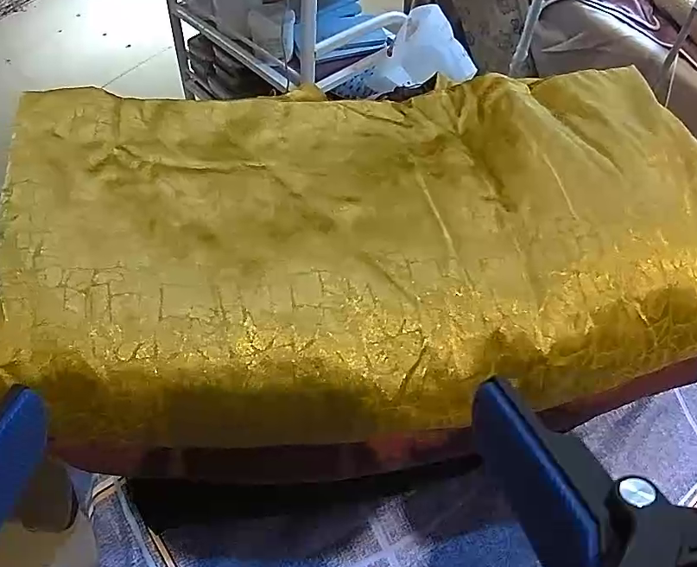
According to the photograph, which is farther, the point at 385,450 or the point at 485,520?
the point at 485,520

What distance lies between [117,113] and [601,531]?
0.36 meters

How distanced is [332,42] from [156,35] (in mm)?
1153

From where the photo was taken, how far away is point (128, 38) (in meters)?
1.68

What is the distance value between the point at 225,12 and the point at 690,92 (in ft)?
3.27

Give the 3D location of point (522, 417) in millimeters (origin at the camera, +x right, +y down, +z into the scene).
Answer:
(37, 28, 105)

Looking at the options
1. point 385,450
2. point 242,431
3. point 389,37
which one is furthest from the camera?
point 389,37

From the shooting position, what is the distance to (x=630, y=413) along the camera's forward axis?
1.483 ft

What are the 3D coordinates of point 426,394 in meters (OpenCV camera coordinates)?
(0.042, 0.058, 0.272)

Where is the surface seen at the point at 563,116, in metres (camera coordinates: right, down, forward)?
(0.173, -0.125, 0.377)

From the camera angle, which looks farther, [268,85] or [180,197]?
[268,85]

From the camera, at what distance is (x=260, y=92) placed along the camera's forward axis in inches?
43.43

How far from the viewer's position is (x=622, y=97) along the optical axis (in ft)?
1.28

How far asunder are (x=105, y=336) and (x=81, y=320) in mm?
16

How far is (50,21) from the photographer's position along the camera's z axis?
1733mm

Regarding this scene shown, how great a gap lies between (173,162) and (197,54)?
1.03 metres

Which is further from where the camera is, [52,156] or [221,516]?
[221,516]

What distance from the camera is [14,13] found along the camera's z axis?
1.75 meters

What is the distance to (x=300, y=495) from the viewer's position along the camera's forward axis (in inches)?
15.42

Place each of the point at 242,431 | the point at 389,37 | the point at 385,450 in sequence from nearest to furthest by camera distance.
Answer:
the point at 242,431
the point at 385,450
the point at 389,37

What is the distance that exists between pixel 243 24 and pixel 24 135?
847 mm

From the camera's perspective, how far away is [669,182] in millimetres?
337

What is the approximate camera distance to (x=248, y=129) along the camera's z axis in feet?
1.14
